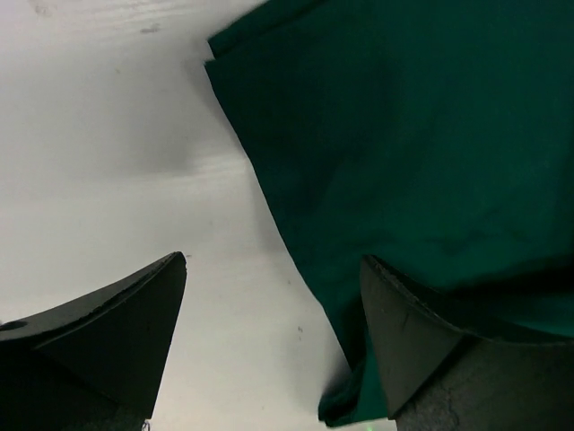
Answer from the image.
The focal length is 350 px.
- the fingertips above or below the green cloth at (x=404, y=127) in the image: below
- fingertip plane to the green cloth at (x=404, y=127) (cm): 8
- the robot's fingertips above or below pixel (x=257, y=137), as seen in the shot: below
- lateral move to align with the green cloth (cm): right: 7
